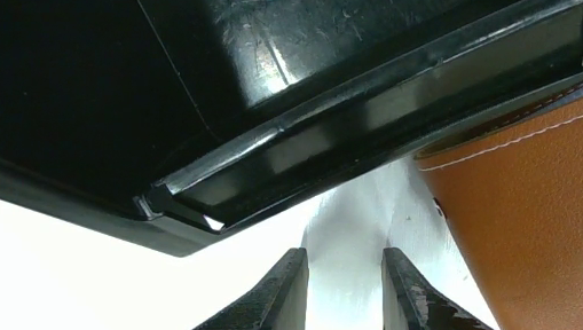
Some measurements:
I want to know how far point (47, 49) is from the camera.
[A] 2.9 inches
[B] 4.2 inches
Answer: [B] 4.2 inches
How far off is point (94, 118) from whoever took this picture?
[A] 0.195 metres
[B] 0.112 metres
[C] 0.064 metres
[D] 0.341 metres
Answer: [B] 0.112 metres
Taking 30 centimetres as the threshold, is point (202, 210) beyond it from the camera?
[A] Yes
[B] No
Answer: [B] No
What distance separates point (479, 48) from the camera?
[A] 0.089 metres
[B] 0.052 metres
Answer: [A] 0.089 metres
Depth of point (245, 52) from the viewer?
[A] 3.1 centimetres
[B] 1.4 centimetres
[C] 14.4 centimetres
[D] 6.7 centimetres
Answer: [C] 14.4 centimetres
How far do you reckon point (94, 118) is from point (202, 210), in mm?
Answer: 30 millimetres
